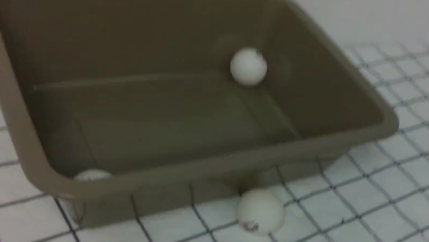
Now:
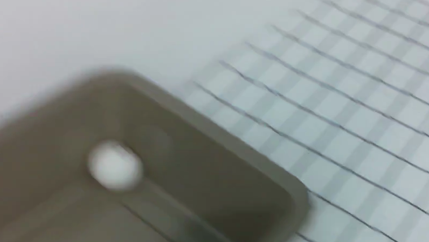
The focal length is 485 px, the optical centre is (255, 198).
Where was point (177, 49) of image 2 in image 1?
out of view
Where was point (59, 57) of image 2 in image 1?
out of view
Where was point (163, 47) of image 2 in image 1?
out of view
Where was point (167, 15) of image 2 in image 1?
out of view
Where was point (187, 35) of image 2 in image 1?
out of view
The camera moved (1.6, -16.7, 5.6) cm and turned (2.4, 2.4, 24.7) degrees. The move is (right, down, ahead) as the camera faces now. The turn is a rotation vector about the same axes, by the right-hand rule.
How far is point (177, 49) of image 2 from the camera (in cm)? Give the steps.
Match in image 1: out of view, so can't triangulate
Estimated depth ≈ 57.3 cm
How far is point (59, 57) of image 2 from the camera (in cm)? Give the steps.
Match in image 1: out of view, so can't triangulate
Estimated depth ≈ 46.5 cm
